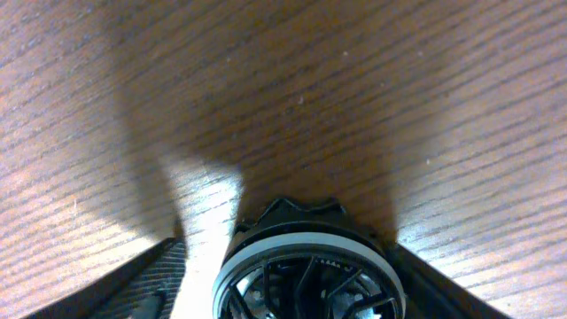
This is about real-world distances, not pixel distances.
The Euclidean distance from the spot at pixel [458, 27] to the spot at pixel [33, 192] measures 131 mm.
The spot at pixel [338, 89] has a depth from the camera of 74 mm.
Taking depth into account, the spot at pixel [478, 222] and the spot at pixel [384, 167] are 37 mm apart.
The spot at pixel [478, 222] is farther from the camera than the spot at pixel [458, 27] by 22 mm.
From the lens, the spot at pixel [33, 192] is about 91 mm away.
The depth of the spot at pixel [384, 167] is 83 mm.
The range from the camera to the spot at pixel [325, 180] is 85 mm.
The depth of the spot at pixel [175, 128] is 80 mm.
